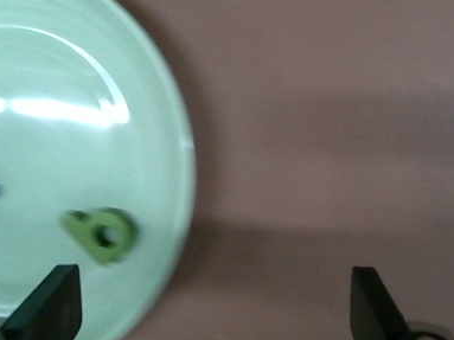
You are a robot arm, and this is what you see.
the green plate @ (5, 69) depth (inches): 9
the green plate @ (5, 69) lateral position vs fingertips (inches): left: 4
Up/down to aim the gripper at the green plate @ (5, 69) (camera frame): up
